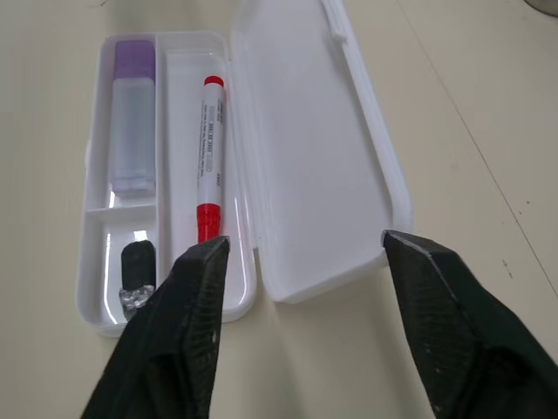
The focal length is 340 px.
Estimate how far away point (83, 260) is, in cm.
18.0
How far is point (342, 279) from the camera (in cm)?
12.6
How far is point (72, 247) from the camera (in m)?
0.19
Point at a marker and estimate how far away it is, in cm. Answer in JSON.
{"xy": [210, 157], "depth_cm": 20.5}
